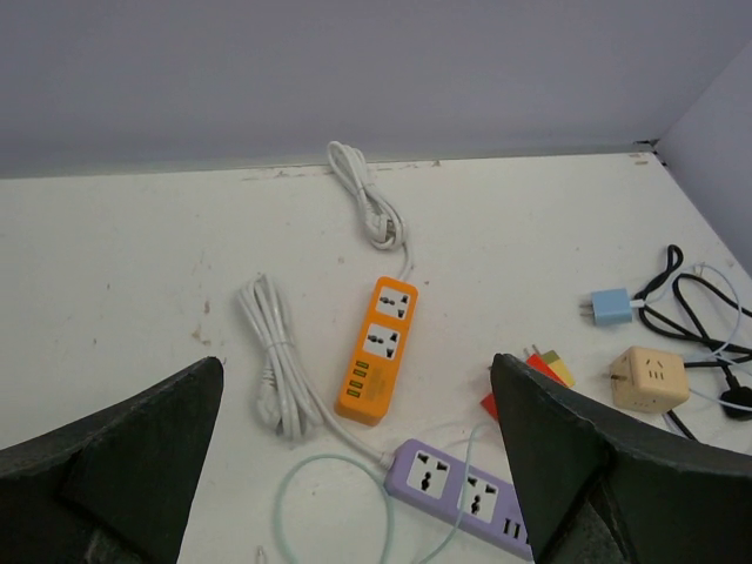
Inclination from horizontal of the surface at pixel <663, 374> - 7 degrees
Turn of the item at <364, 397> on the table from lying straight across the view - 74 degrees
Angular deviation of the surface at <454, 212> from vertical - 90 degrees
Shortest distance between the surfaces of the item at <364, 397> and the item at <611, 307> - 0.232 m
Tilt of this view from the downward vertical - 35 degrees
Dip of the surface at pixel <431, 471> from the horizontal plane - 1 degree
